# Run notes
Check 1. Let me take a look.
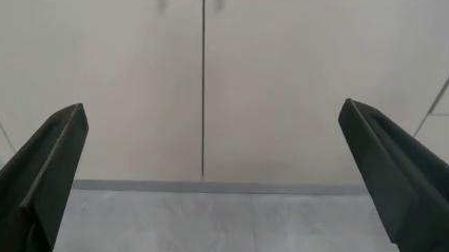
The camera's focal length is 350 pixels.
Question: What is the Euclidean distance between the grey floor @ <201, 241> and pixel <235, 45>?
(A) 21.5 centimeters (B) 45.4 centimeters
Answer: (B) 45.4 centimeters

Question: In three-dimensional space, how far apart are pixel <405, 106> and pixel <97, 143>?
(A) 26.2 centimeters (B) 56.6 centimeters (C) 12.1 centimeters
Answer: (B) 56.6 centimeters

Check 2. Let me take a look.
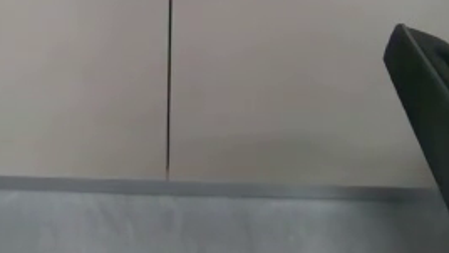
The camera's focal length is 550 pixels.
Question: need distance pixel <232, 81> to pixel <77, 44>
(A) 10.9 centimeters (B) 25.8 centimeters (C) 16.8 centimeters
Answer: (C) 16.8 centimeters

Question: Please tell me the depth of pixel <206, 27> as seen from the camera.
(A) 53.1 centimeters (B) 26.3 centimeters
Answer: (A) 53.1 centimeters

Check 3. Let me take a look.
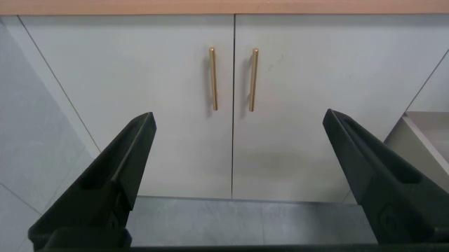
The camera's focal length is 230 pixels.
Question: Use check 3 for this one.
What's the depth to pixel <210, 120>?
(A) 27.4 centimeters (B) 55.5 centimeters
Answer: (B) 55.5 centimeters

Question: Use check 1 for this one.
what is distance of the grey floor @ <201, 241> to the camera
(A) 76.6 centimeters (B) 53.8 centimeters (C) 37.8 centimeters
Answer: (A) 76.6 centimeters

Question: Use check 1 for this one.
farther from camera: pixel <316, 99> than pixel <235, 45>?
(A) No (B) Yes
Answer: (B) Yes

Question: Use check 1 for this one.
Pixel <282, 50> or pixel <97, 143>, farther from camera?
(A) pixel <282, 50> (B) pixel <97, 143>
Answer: (B) pixel <97, 143>

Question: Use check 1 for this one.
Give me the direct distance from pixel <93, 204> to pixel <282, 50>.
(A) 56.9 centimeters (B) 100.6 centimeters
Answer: (A) 56.9 centimeters

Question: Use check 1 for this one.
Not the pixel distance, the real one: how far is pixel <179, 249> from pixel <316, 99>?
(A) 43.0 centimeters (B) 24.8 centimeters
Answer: (A) 43.0 centimeters

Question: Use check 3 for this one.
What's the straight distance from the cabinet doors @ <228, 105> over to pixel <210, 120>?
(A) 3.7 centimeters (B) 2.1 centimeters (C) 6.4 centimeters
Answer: (C) 6.4 centimeters

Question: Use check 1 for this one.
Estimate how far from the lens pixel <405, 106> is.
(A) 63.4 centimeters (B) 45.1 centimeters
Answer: (A) 63.4 centimeters

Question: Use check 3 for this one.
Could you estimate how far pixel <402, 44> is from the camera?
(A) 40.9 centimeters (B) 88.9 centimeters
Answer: (A) 40.9 centimeters

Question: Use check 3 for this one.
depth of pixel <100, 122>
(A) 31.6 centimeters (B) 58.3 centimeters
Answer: (B) 58.3 centimeters

